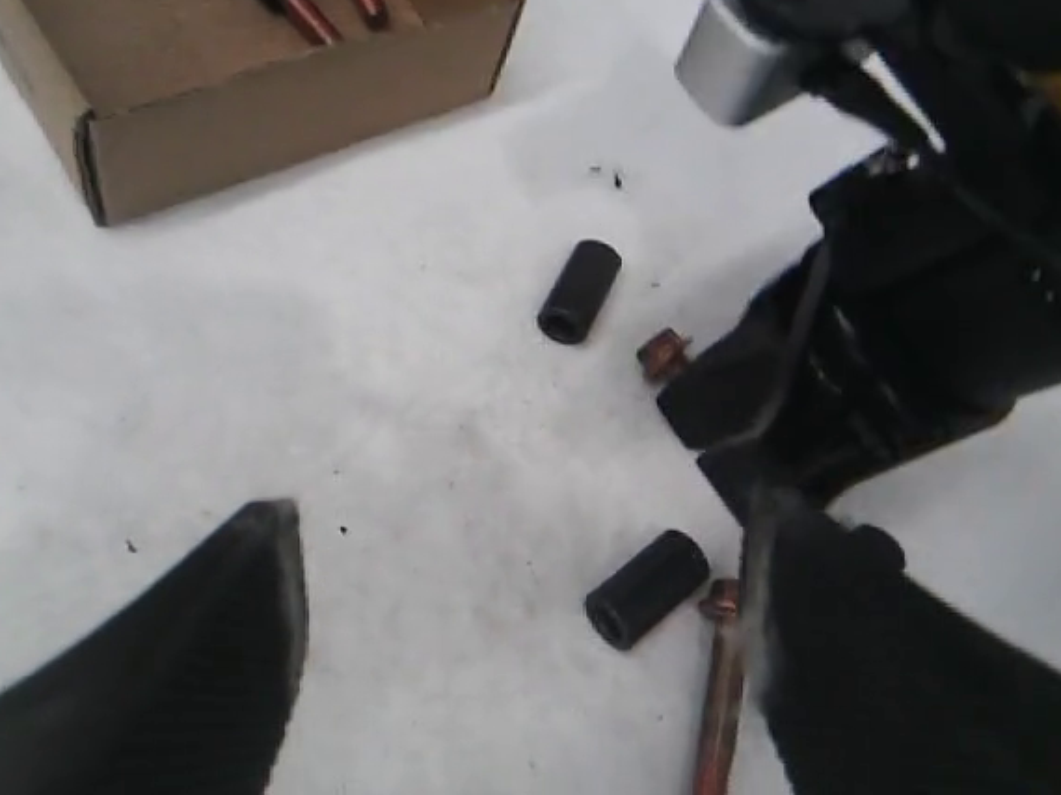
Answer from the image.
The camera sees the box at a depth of 0.277 metres.
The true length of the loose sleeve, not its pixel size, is 0.036 metres.
